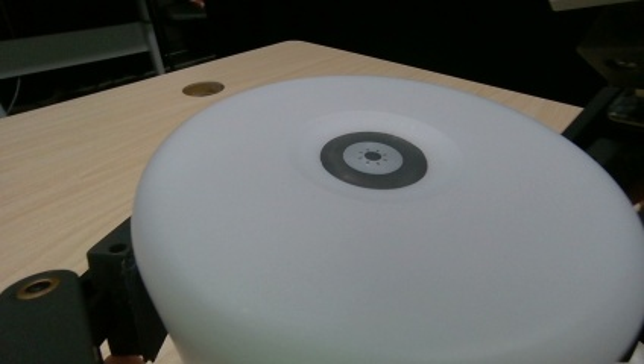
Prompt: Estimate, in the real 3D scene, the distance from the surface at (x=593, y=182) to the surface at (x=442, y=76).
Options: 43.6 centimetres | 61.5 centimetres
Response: 43.6 centimetres

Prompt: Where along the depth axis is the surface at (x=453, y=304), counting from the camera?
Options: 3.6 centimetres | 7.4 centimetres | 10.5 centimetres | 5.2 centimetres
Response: 3.6 centimetres

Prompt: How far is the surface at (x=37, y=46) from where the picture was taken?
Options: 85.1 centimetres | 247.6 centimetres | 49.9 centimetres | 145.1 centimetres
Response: 145.1 centimetres

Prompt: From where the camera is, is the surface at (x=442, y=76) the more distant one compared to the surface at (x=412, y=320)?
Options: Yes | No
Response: Yes

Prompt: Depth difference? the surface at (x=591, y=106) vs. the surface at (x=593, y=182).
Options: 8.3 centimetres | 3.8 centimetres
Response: 8.3 centimetres

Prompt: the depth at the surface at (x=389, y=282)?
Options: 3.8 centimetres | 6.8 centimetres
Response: 3.8 centimetres

